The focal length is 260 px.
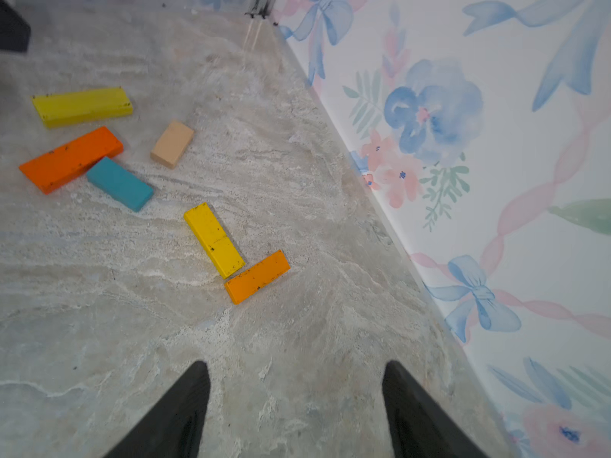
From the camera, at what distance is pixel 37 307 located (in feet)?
0.744

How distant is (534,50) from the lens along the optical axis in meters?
0.319

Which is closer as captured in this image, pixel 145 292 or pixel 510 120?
pixel 145 292

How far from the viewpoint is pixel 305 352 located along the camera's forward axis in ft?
1.124

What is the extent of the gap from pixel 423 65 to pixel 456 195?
0.651 ft

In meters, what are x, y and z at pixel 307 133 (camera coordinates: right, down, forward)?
(0.003, -0.167, 0.478)

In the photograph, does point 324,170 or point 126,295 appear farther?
point 324,170

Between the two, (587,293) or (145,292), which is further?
(587,293)

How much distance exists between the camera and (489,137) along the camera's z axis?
378 mm

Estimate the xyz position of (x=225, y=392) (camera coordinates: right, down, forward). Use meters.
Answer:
(-0.089, 0.169, 0.281)

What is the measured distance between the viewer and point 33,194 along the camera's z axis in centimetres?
25.1

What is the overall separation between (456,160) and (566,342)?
0.304 meters

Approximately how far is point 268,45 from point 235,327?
0.489 meters

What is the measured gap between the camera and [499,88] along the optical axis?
0.352 m

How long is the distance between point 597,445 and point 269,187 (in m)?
0.636

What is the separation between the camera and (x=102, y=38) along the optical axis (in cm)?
33.8

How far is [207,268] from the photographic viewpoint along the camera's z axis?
0.312 metres

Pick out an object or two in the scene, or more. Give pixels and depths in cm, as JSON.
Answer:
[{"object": "flat yellow wooden block", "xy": [214, 240], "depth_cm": 31.2}, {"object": "amber-orange wooden block", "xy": [257, 276], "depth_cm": 32.6}]
